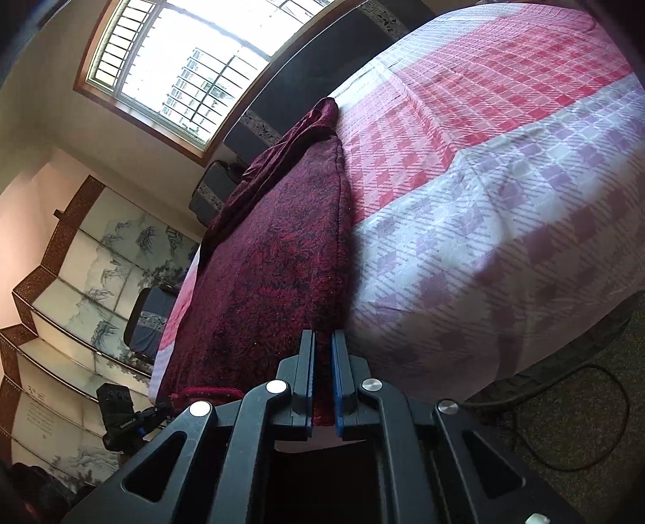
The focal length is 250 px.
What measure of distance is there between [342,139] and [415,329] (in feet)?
0.847

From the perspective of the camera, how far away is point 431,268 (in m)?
0.098

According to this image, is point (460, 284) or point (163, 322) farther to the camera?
point (163, 322)

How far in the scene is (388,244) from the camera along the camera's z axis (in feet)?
0.417

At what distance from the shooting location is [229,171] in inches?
62.97

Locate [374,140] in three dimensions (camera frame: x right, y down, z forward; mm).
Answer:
(48, -123, 201)

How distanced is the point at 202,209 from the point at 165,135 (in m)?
0.724

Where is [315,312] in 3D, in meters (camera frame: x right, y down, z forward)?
(-0.003, 0.019, 0.121)

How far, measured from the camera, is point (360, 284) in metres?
0.128

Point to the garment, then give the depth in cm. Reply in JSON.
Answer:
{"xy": [274, 258], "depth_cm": 18.8}

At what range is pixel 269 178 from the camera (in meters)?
0.346

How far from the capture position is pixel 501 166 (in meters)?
0.084

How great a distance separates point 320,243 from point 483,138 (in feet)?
0.380

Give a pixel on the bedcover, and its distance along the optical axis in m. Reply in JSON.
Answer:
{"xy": [504, 194], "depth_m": 0.079}

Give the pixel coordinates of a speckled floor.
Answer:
[564,423]

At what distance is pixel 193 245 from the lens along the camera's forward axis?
2.122 m

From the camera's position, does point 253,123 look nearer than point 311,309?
No

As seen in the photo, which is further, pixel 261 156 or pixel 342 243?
pixel 261 156

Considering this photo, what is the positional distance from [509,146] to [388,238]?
8.4 centimetres

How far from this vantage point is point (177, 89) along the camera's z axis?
4.327 ft
